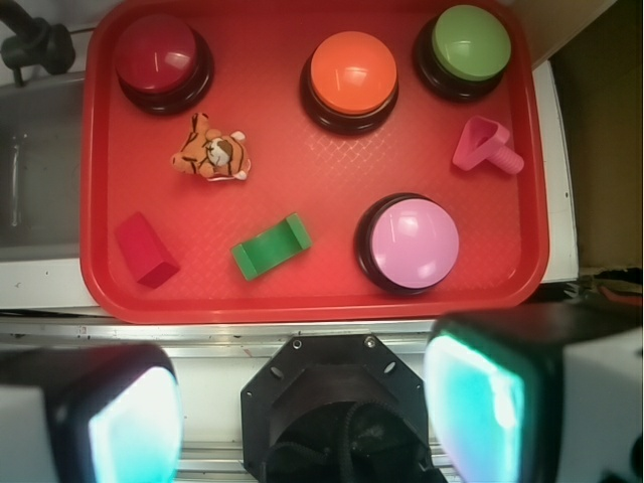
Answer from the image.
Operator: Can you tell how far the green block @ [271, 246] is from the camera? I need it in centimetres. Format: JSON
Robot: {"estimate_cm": 28.2}
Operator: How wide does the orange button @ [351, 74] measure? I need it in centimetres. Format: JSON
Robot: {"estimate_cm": 7.1}
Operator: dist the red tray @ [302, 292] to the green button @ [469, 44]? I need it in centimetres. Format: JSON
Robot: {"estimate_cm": 26.2}
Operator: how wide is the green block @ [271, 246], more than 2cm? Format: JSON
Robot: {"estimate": true}
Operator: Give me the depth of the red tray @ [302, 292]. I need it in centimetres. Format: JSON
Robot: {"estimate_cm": 29.3}
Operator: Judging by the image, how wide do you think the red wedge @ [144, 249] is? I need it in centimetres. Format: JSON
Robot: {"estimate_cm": 3.5}
